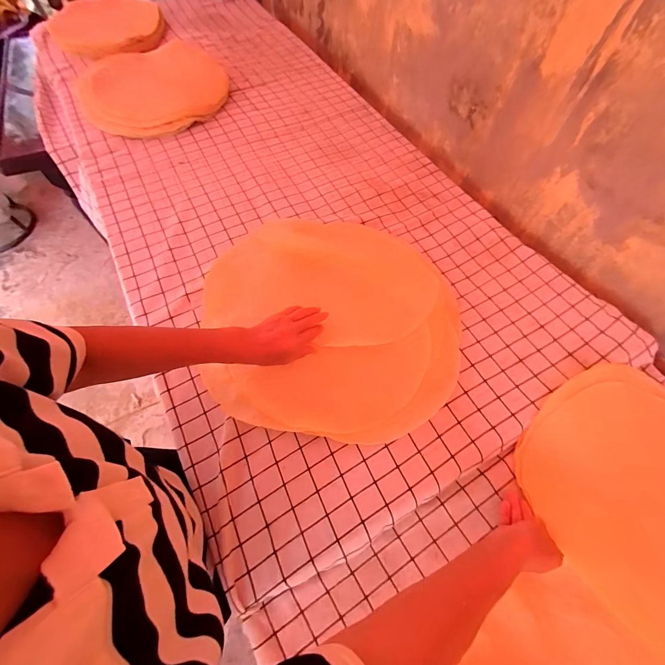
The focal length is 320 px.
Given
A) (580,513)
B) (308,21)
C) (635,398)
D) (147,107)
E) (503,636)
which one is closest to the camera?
(503,636)

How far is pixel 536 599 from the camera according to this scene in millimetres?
442

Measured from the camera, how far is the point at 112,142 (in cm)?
84.0

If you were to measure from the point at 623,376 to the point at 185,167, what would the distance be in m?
1.04

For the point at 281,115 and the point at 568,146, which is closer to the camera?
the point at 568,146

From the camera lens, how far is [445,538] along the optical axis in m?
0.48

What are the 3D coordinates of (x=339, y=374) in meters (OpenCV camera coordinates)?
(0.011, 0.069, 0.522)

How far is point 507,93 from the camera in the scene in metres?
0.69

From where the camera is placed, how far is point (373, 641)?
0.29 meters

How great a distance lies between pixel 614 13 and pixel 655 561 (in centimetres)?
82.1

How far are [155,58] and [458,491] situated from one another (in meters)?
1.41

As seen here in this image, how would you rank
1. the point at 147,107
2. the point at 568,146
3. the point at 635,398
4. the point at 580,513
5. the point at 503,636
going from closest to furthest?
the point at 503,636 → the point at 580,513 → the point at 635,398 → the point at 568,146 → the point at 147,107

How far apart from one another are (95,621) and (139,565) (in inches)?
2.37

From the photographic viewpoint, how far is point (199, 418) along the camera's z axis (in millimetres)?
520

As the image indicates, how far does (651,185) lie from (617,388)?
1.135ft

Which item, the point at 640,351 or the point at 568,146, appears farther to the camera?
the point at 568,146

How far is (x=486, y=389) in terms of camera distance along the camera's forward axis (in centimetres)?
54.4

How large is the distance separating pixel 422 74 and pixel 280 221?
620mm

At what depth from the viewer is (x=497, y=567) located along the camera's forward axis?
363 mm

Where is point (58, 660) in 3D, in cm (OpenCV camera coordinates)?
(-13.0, 15.5, 15.0)

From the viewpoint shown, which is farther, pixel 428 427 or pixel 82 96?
pixel 82 96

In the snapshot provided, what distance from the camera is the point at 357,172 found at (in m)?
0.82

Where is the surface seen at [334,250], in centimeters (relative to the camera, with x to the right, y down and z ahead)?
(0.4, -15.9, 61.2)
